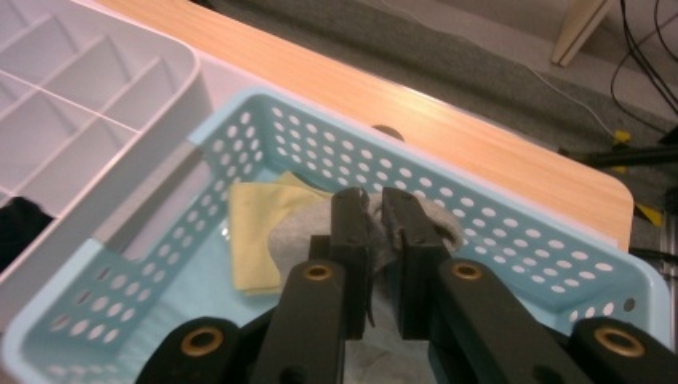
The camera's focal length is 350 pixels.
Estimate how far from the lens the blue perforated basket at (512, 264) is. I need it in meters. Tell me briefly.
0.255 meters or so.
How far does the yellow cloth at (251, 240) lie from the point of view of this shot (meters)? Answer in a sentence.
It's 0.250 meters away.
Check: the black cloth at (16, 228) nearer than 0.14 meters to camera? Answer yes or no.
No.
